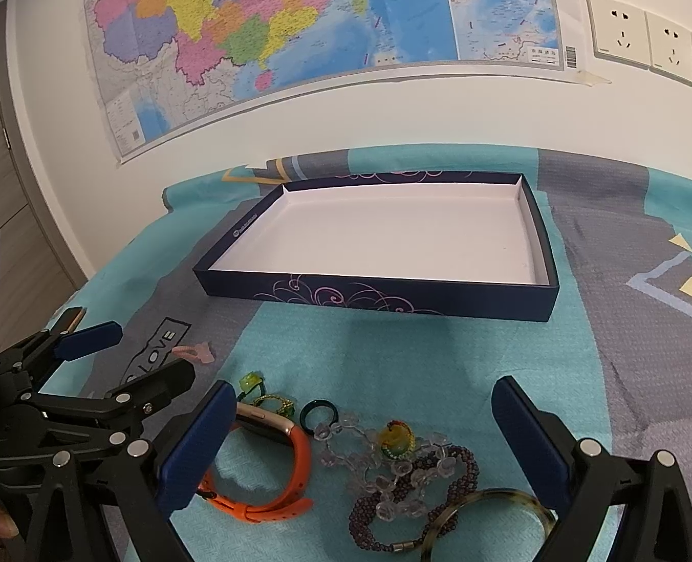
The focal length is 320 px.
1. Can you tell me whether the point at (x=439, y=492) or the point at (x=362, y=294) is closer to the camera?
the point at (x=439, y=492)
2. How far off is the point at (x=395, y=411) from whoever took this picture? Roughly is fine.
16 cm
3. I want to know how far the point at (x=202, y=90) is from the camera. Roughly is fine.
43 cm
